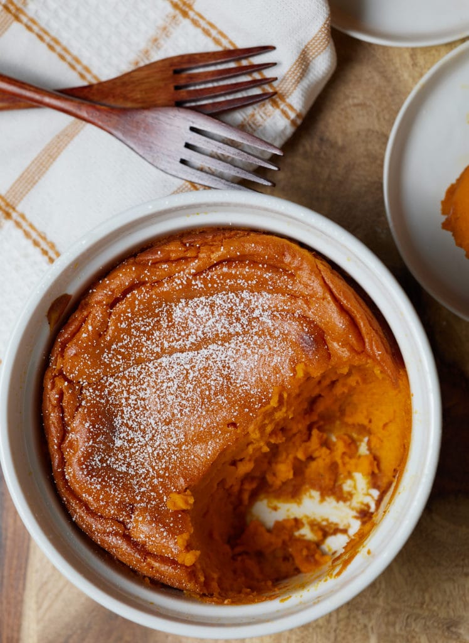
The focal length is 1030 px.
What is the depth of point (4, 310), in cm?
50.4
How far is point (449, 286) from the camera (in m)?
0.517
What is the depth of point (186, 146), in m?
0.490
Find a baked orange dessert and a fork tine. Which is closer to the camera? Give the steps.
Baked orange dessert: at (226, 414), depth ~ 44.5 cm
Fork tine: at (214, 58), depth ~ 49.4 cm
Comparison: 44.5 < 49.4
Answer: baked orange dessert
